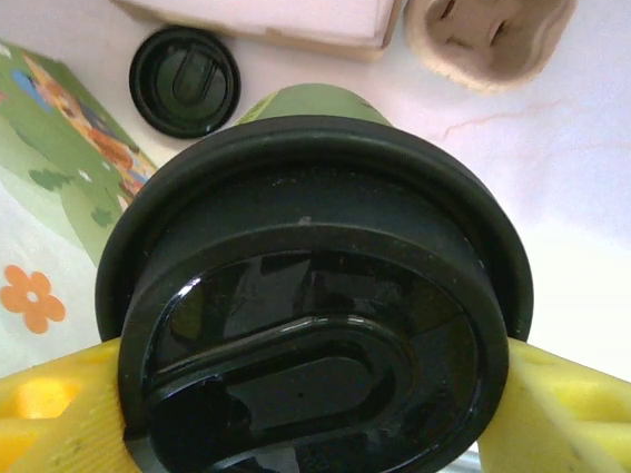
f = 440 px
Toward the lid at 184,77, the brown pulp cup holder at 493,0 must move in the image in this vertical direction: down.
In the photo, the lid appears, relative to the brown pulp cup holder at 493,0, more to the left.
